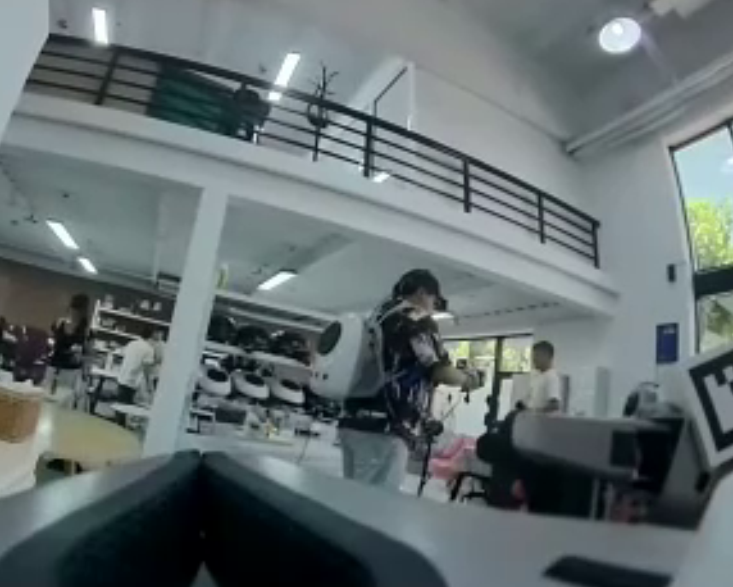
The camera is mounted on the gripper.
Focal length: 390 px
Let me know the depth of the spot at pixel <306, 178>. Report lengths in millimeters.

~3463 mm

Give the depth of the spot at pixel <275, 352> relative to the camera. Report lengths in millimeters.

~3376 mm

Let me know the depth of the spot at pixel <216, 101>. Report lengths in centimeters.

~332.3 cm

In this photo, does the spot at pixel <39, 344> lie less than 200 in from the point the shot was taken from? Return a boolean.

true

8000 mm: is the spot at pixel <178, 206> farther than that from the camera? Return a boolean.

false

